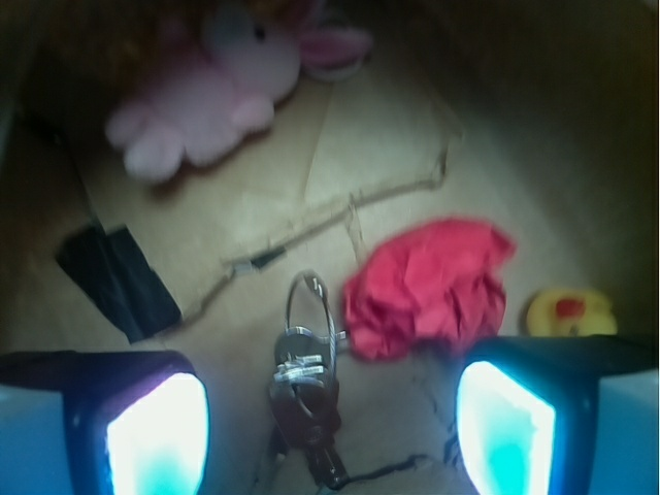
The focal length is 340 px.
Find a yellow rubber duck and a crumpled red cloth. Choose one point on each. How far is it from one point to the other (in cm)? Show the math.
Yellow rubber duck: pixel (570, 310), depth ≈ 11.1 cm
Crumpled red cloth: pixel (429, 285), depth ≈ 9.2 cm
Gap across the image ≈ 5.8 cm
Depth gap = 11.1 − 9.2 = 1.9 cm
Total distance = √(gap across the image² + depth gap²) = √(5.8² + 1.9²) = 6.1 cm
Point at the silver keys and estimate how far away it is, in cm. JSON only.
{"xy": [306, 386], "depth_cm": 13.1}
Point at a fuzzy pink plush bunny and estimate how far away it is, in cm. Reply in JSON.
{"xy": [222, 85], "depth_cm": 11.6}
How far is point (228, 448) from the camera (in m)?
0.132
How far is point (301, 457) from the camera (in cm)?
13.1
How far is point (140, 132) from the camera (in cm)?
11.0
